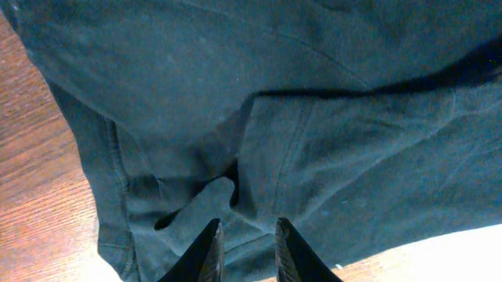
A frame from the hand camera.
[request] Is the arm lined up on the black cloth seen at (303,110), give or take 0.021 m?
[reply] no
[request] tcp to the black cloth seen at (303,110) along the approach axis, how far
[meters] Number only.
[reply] 0.040
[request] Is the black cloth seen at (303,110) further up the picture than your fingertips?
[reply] yes
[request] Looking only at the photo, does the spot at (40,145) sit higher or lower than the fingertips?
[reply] higher
